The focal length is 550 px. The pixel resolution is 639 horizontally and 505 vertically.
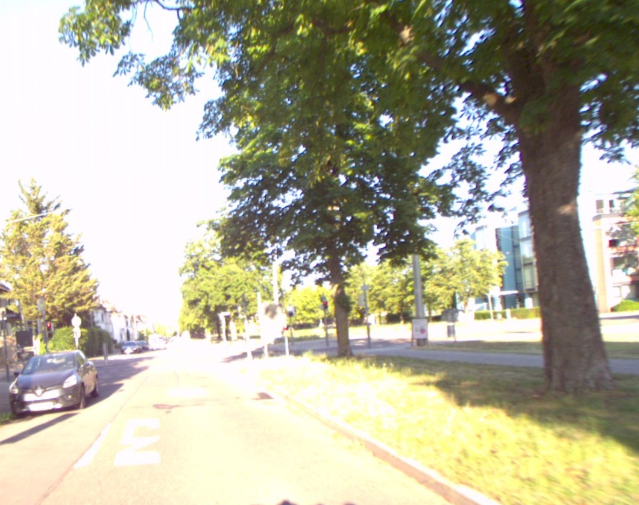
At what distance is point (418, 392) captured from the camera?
11191 millimetres

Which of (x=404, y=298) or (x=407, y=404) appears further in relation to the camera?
(x=404, y=298)

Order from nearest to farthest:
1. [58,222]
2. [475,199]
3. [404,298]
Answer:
1. [475,199]
2. [58,222]
3. [404,298]

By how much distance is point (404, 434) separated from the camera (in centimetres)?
722

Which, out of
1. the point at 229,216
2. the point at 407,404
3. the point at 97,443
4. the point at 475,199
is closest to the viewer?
the point at 97,443

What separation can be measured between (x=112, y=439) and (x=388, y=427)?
14.5ft

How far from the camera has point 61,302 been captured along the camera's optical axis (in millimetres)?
42991

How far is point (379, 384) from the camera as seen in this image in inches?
508

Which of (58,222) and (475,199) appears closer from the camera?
(475,199)

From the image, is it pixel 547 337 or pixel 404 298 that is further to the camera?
pixel 404 298

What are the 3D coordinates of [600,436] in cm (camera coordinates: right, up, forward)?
(282, -198, 655)

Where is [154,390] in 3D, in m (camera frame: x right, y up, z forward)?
(-5.08, -4.17, 15.95)

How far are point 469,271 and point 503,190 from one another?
52.4 m

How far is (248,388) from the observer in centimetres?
1568

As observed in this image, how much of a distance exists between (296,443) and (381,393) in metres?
3.40

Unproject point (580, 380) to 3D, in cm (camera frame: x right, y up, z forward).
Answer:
(332, -178, 838)

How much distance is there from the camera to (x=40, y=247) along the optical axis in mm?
45616

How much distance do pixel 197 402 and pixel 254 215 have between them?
828 centimetres

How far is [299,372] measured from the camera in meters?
16.8

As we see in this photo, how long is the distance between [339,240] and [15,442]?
12248 mm

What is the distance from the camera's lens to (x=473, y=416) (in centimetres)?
821

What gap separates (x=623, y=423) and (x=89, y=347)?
50950mm

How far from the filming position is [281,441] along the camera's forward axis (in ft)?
26.8
